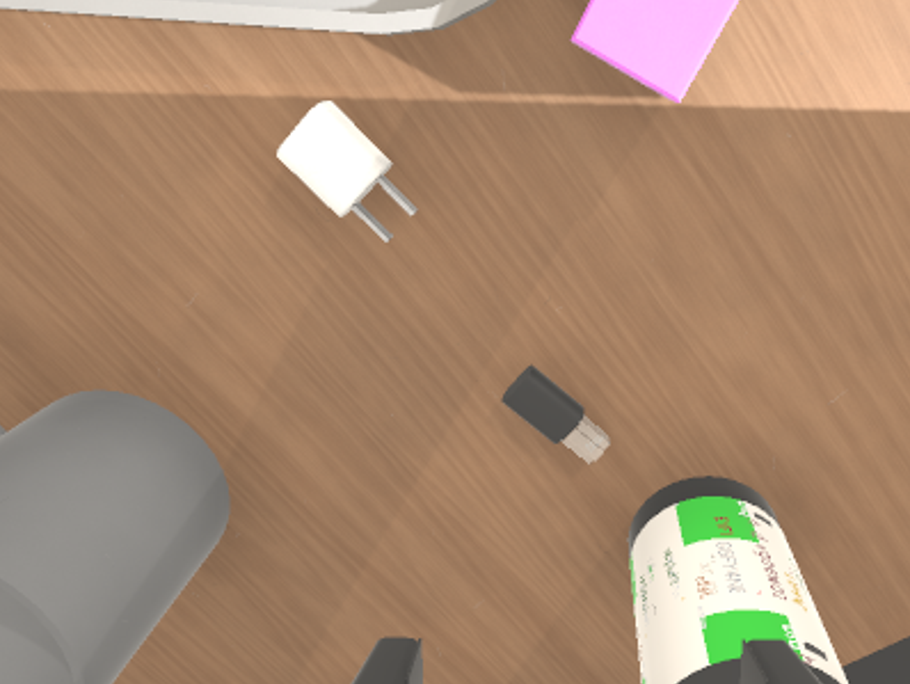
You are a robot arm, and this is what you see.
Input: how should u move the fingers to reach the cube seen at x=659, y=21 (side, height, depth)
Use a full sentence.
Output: To touch the cube seen at x=659, y=21, the robot must shift its gripper 2 centimetres right, 16 centimetres up and 5 centimetres forward.
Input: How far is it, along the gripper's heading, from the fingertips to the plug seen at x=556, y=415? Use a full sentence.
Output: Depth-wise, along the approach, the plug seen at x=556, y=415 lies in front of the fingers by 11 centimetres.
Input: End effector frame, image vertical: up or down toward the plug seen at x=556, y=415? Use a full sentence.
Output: Aiming the end effector at the plug seen at x=556, y=415 requires, in the camera image, a move up.
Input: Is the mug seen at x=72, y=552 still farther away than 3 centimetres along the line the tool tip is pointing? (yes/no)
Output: yes
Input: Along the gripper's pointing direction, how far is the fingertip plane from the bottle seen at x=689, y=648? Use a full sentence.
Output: The along-axis distance from the fingertips to the bottle seen at x=689, y=648 works out to 5 centimetres.
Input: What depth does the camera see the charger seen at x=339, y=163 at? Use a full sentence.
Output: The scene depth at the charger seen at x=339, y=163 is 23 centimetres.
